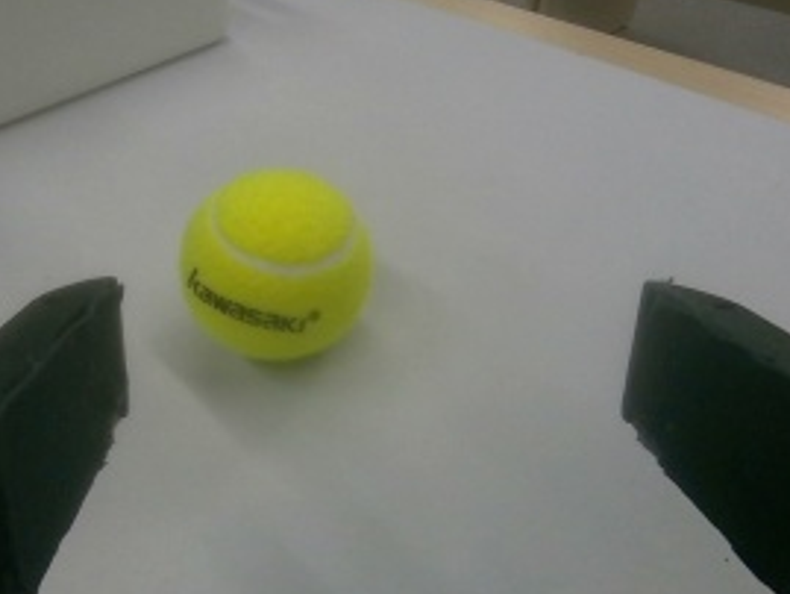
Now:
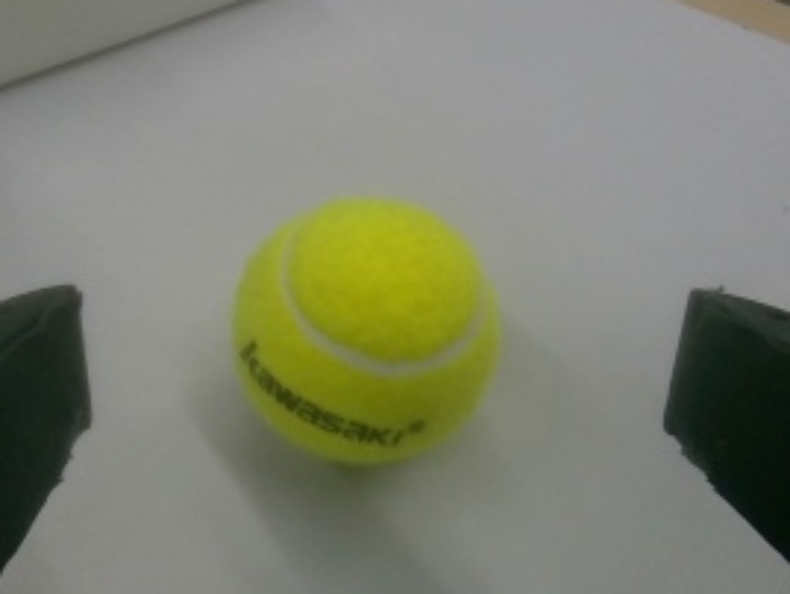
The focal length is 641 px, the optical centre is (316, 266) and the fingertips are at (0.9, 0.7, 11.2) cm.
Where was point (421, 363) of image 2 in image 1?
[310, 265]
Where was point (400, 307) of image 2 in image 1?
[293, 228]
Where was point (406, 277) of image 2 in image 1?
[297, 210]
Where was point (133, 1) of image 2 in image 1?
[89, 59]
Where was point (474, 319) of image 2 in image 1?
[348, 238]
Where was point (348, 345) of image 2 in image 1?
[259, 256]
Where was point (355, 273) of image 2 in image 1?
[261, 209]
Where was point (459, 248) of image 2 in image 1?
[336, 194]
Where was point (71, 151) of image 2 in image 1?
[45, 181]
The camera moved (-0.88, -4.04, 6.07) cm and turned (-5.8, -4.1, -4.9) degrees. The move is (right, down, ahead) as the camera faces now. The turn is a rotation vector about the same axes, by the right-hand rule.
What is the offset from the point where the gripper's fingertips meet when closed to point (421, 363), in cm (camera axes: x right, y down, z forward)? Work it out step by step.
In image 1: (310, 265)
Lens distortion: small
Corrected for the turn = (310, 265) rotated by (5.8, 4.1, 4.9) degrees = (359, 201)
Disparity in y = 201 - 363 = -162 px
Pixels from centre = 201 - 266 = -65 px
Depth = (focal length · move down - pixels from centre · move ahead) / disparity = (641 · (-4.04) - (-65) · 6.07) / (-162) = (-2589.64 - (-394.55)) / (-162) = -2195.09 / (-162) = 13.5 cm
Right of the camera = (x - centre x) · depth / focal length = (421 - 316) · 13.5 / 641 = 2.2 cm
Down from the camera = (y - centre y) · depth / focal length = (363 - 266) · 13.5 / 641 = 2.0 cm
From the fingertips = (right, down, depth) - fingertips = (2.2, 2.0, 13.5) - (0.9, 0.7, 11.2) = (1.3, 1.3, 2.3) cm
Is that point where the fingertips would close? no
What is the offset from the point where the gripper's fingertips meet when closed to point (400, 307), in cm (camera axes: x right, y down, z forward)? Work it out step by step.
In image 1: (293, 228)
Lens distortion: small
Corrected for the turn = (293, 228) rotated by (5.8, 4.1, 4.9) degrees = (345, 162)
Disparity in y = 162 - 307 = -145 px
Pixels from centre = 162 - 266 = -104 px
Depth = (focal length · move down - pixels from centre · move ahead) / disparity = (641 · (-4.04) - (-104) · 6.07) / (-145) = (-2589.64 - (-631.28)) / (-145) = -1958.36 / (-145) = 13.5 cm
Right of the camera = (x - centre x) · depth / focal length = (400 - 316) · 13.5 / 641 = 1.8 cm
Down from the camera = (y - centre y) · depth / focal length = (307 - 266) · 13.5 / 641 = 0.9 cm
From the fingertips = (right, down, depth) - fingertips = (1.8, 0.9, 13.5) - (0.9, 0.7, 11.2) = (0.9, 0.2, 2.3) cm
Is that point where the fingertips would close? no
